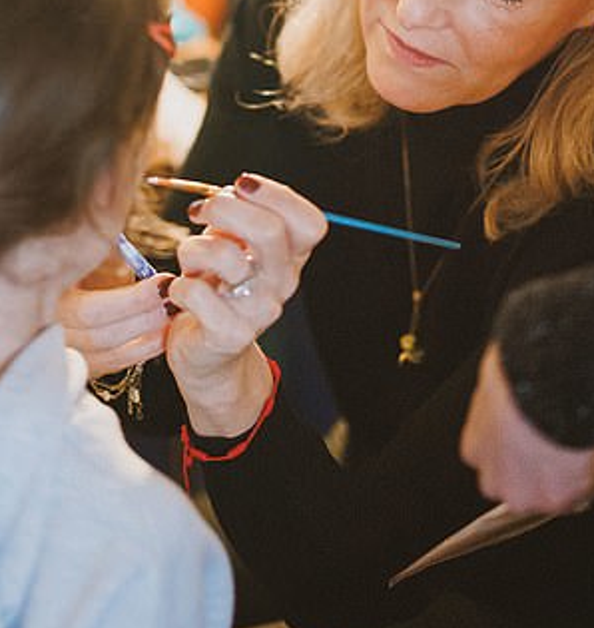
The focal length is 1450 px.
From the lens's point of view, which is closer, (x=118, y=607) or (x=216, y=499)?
(x=118, y=607)

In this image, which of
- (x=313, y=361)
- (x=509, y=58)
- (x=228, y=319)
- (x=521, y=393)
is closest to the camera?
(x=521, y=393)

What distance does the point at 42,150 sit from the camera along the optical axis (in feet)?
2.78

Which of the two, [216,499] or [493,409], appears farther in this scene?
[216,499]

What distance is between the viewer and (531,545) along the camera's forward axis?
1407 millimetres

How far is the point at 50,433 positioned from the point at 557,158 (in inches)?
25.2

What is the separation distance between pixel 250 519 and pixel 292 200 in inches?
12.0

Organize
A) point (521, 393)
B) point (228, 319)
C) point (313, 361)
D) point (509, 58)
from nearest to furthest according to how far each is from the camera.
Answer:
point (521, 393), point (228, 319), point (509, 58), point (313, 361)

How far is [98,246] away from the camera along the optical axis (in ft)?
3.11

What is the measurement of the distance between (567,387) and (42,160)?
0.33m

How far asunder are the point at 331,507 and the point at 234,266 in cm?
27

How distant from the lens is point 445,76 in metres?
1.33

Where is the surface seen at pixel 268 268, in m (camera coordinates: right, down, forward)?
(-0.02, -0.03, 1.07)

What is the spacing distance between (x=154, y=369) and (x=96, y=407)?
421 millimetres

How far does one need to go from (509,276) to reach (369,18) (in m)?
0.27

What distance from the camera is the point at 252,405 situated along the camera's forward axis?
3.85 ft

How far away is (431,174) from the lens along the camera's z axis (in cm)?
148

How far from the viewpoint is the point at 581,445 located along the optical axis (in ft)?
2.72

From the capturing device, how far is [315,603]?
49.1 inches

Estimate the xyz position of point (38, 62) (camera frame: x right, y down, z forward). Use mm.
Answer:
(-151, -147, 833)

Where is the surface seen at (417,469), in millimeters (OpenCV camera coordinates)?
(101, 130, 1245)

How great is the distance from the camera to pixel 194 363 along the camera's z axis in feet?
3.67

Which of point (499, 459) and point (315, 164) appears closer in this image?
point (499, 459)
